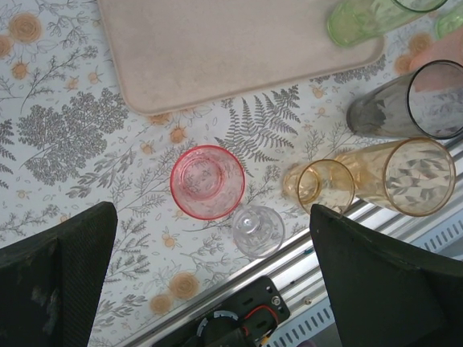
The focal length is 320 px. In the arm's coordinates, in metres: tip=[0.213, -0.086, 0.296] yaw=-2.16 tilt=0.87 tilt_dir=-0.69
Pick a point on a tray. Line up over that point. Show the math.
Tray: pixel (194, 40)
Where the gripper would land: (191, 182)
Gap right in the picture: about 0.004 m
Gap up in the picture: about 0.193 m
Picture right, in the arm's axes = (cos(yaw), sin(yaw)) = (cos(-2.16), sin(-2.16)) = (-0.556, -0.831)
Picture up, in the arm's axes = (-sin(yaw), cos(yaw)) = (0.831, -0.556)
Move = gap right * picture right + gap up * picture up = 0.004 * (-0.556, -0.831) + 0.193 * (0.831, -0.556) = (0.158, -0.111) m
Target = tip + move = (0.213, -0.086) + (0.158, -0.111) = (0.371, -0.197) m
Length of the move = sqrt(0.158^2 + (-0.111)^2) = 0.193 m
Lined up to begin with (within 0.02 m)? 0.193 >= 0.02, so no
